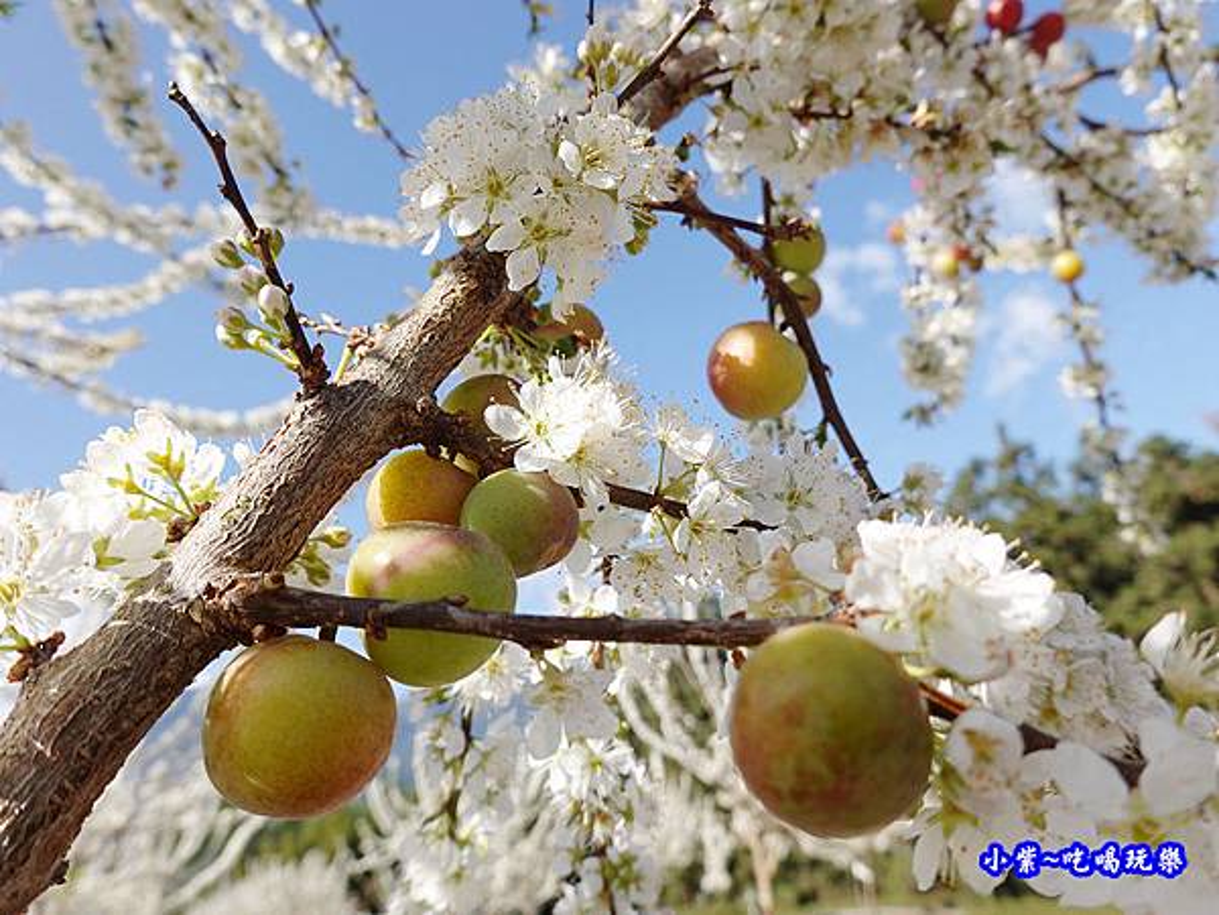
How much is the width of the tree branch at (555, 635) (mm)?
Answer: 5 millimeters wide.
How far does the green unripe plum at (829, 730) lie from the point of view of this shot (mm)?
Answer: I'd say 215 millimeters.
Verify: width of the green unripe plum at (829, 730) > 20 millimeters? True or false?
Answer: true
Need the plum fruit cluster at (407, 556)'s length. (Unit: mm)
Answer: around 125 millimeters
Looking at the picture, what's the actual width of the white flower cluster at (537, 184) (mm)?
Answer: Around 75 millimeters, I'd say.
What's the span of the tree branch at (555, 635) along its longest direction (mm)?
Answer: About 172 millimeters, I think.
